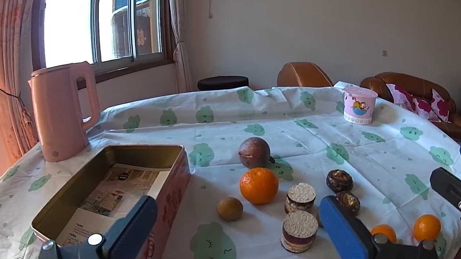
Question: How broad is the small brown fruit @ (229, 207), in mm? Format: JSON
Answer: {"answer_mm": 28}

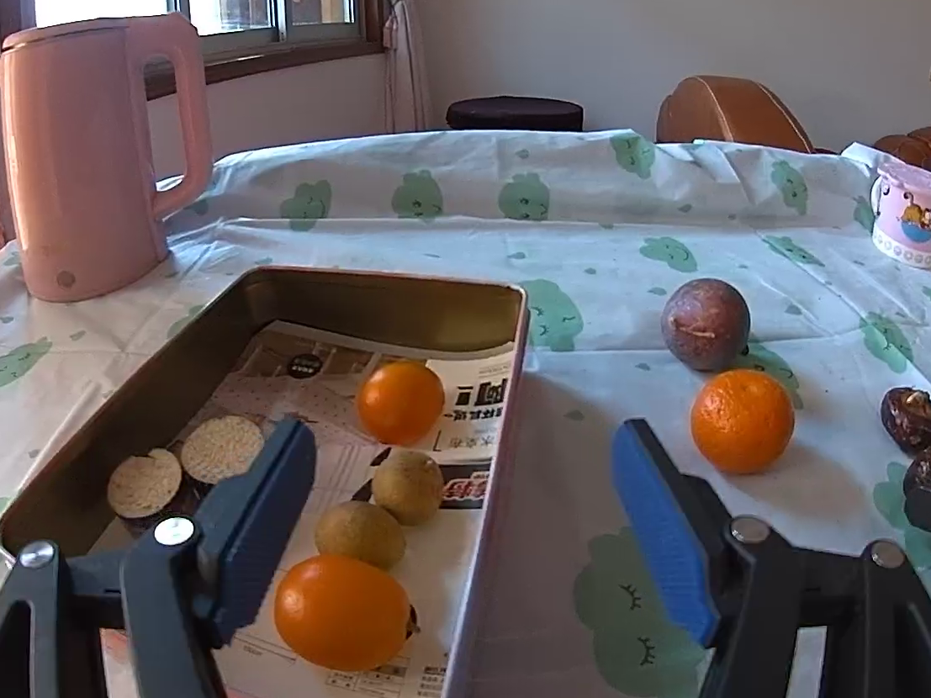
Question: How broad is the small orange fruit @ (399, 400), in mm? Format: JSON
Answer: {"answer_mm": 36}

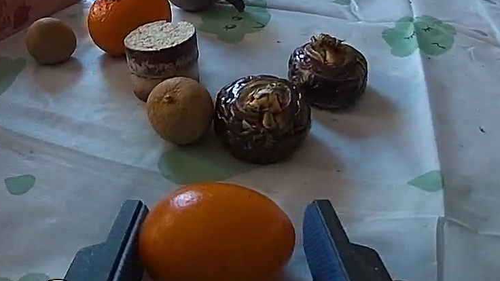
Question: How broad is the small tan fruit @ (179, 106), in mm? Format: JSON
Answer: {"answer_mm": 25}

